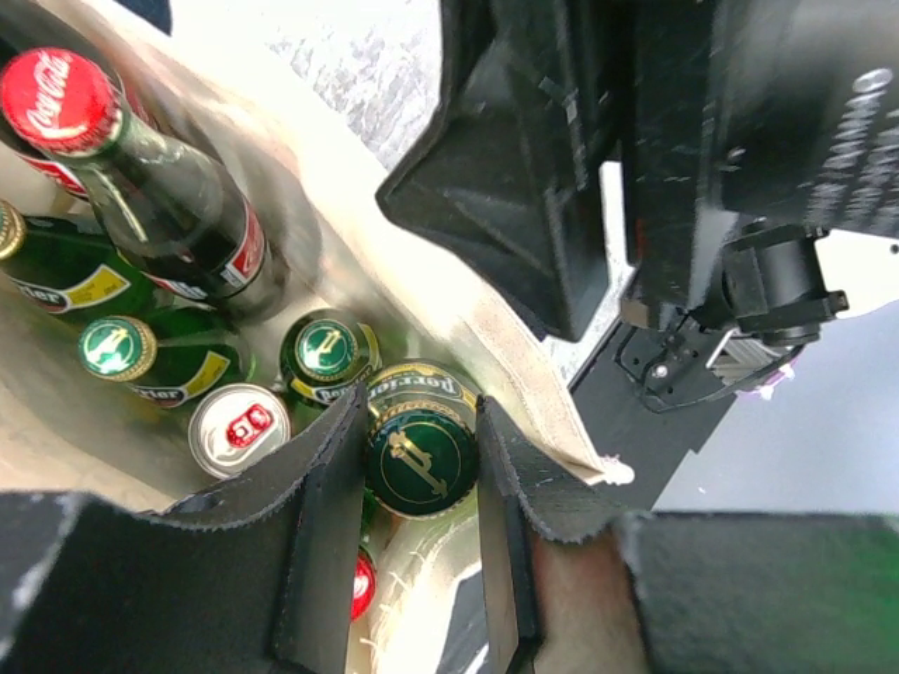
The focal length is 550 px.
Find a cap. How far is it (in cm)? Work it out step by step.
Position in the image: (58, 97)
Edges: (59, 49), (59, 152)
Size in the image = 152 − 49 = 103 px
Physical size ≈ 2.7 cm
Depth = focal length × physical size / size in the image = 550 × 2.7 / 103 = 14.4 cm
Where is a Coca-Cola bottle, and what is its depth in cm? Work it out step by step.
Position in the image: (170, 207)
Edges: (107, 230), (179, 140)
Size in the image = √((179 − 107)² + (230 − 140)²) = 115 px
Physical size ≈ 4.6 cm
Depth = focal length × physical size / size in the image = 550 × 4.6 / 115 = 22.0 cm
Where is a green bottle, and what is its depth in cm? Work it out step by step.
Position in the image: (176, 354)
Edges: (160, 311), (173, 407)
Size in the image = √((173 − 160)² + (407 − 311)²) = 97 px
Physical size ≈ 5.4 cm
Depth = focal length × physical size / size in the image = 550 × 5.4 / 97 = 30.6 cm
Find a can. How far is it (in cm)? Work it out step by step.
Position in the image: (242, 421)
Edges: (192, 453), (278, 399)
Size in the image = √((278 − 192)² + (453 − 399)²) = 102 px
Physical size ≈ 5.1 cm
Depth = focal length × physical size / size in the image = 550 × 5.1 / 102 = 27.5 cm
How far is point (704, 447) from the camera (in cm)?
48.1
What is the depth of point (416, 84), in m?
0.462
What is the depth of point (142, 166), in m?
0.185
